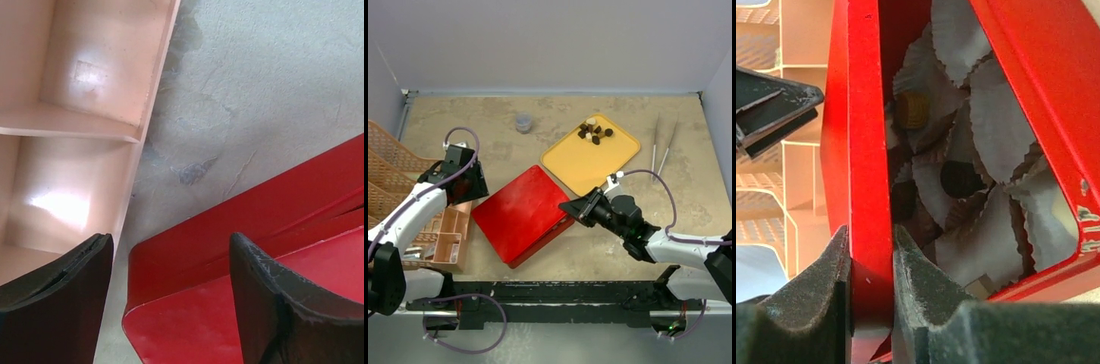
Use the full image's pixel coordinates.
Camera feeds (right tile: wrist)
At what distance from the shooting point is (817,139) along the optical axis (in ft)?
1.464

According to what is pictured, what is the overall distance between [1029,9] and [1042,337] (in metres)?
0.173

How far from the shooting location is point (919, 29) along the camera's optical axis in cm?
29.2

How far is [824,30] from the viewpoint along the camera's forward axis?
0.440 meters

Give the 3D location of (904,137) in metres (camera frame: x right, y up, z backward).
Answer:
(-0.012, 0.036, -0.339)

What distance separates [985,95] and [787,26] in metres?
0.267

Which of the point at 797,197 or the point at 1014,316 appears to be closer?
the point at 1014,316

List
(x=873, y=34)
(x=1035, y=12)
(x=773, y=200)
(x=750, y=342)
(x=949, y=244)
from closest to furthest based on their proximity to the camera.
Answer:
(x=750, y=342), (x=873, y=34), (x=1035, y=12), (x=949, y=244), (x=773, y=200)

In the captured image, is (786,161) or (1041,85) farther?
(786,161)

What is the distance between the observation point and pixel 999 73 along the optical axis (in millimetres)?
241

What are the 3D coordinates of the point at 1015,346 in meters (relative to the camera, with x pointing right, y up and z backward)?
(0.008, -0.013, -0.033)

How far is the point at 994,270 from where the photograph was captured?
0.797ft

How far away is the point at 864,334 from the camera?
11.4 cm

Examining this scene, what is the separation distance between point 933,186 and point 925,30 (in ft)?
0.360

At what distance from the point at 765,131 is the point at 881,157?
0.726 ft

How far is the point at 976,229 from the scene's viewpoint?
0.259 m

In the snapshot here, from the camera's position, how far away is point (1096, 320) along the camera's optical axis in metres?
0.035
